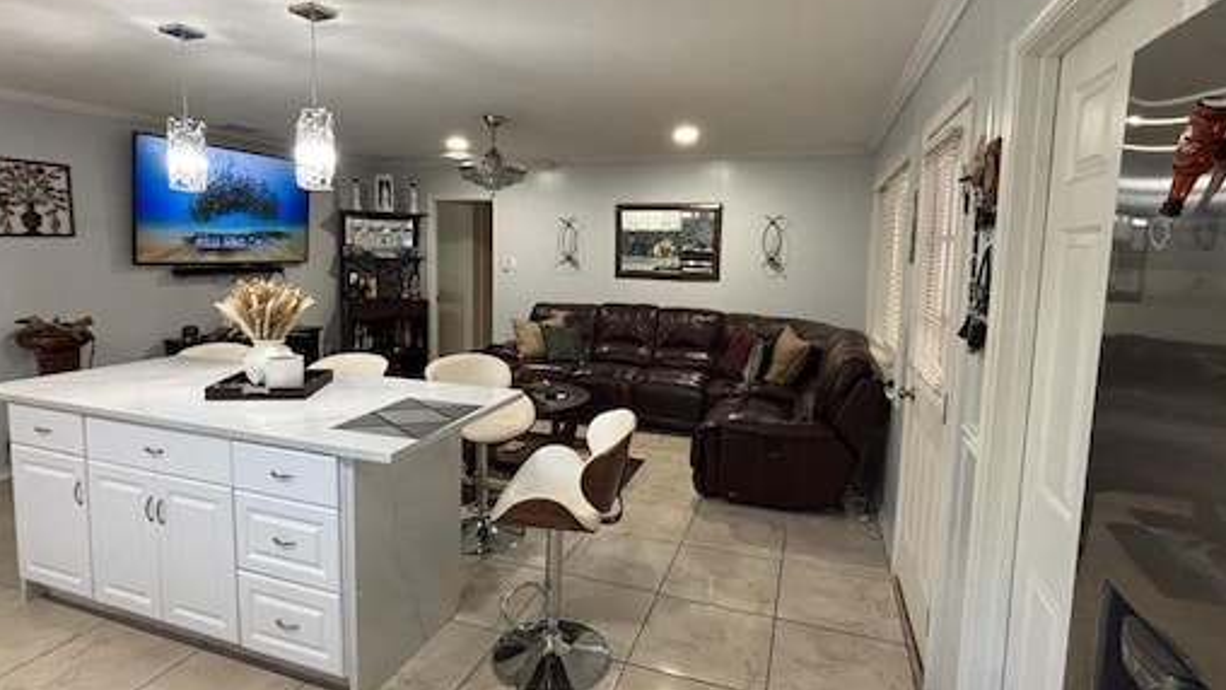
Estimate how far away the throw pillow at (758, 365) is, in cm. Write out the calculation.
Endpoints: (764, 338), (748, 387)
Physical size ≈ 40.1 cm
Size in the image = √((764 - 748)² + (387 - 338)²) = 52 px
Focal length ≈ 640 px
Depth = focal length · physical size / size in the image = 640 · 40.1 / 52 = 493.5 cm
